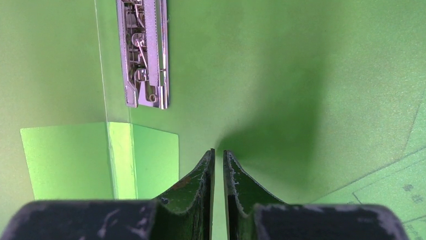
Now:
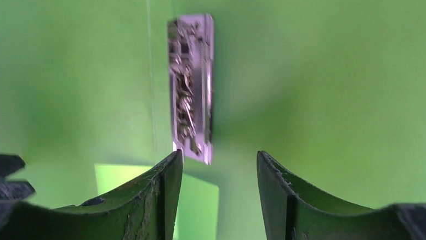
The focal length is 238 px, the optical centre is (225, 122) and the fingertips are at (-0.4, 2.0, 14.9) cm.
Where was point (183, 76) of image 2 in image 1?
[133, 6]
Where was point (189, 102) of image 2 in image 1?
[142, 40]
